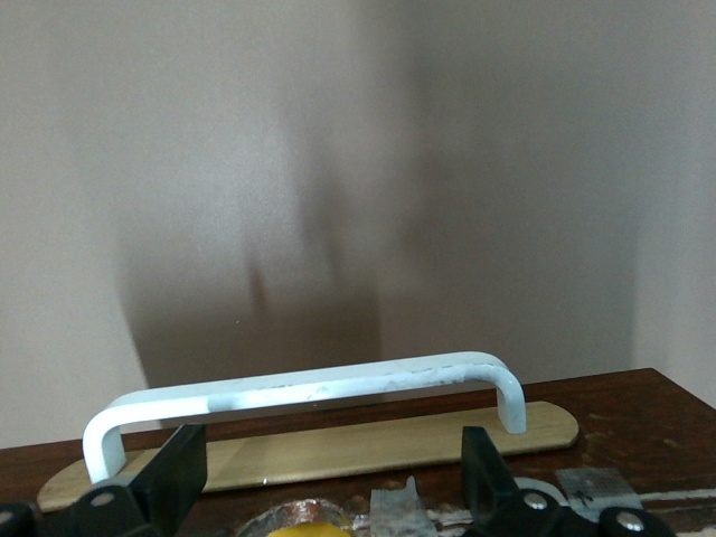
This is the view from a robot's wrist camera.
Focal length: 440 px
Q1. what is distance of the handle at (302, 386) to the camera
(Unit: millimetres) Tell me briefly.
A1. About 159 mm from the camera.

Q2. At what distance from the camera does the point at (501, 288) appear? (Unit: millimetres) Tell me briefly.
A2. Maybe 302 mm.

Q3. What's the depth of the point at (232, 67) in this frame? (Unit: millimetres) Tell me briefly.
A3. It's 258 mm away.

Q4. Guess how far the point at (586, 413) is from the lens. (Unit: millimetres) Tell me briefly.
A4. Maybe 187 mm.

Q5. How much more remote from the camera is the point at (302, 340) than the point at (693, 453)? (Unit: millimetres) Tell me briefly.
A5. 150 mm.

Q6. Please compute the straight-line distance between the handle at (302, 386) and the point at (501, 288). (Unit: millimetres) Tell me briefly.
A6. Close to 189 mm.

Q7. Who's closer to the camera, the point at (505, 320) or the point at (256, 29)? Tell me briefly.
A7. Looks like the point at (256, 29).

Q8. Give an estimate of the distance between the point at (693, 453) and the point at (586, 413). (Unit: millimetres) Tell me briefly.
A8. Just about 38 mm.

